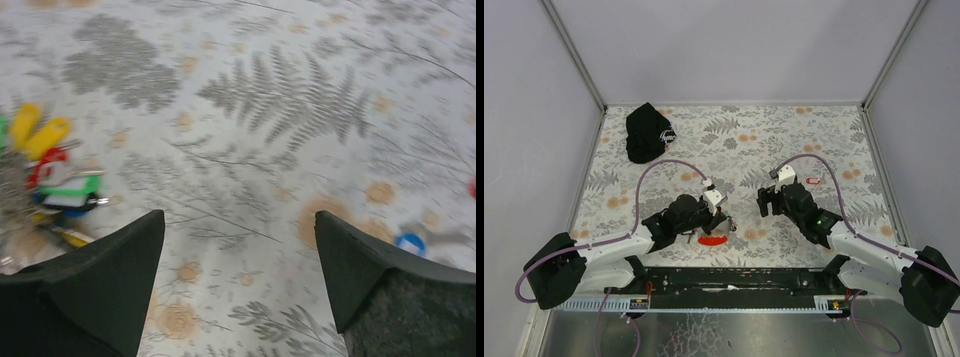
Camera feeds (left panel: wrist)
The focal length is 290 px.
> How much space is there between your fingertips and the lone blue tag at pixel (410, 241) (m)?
approx. 0.162 m
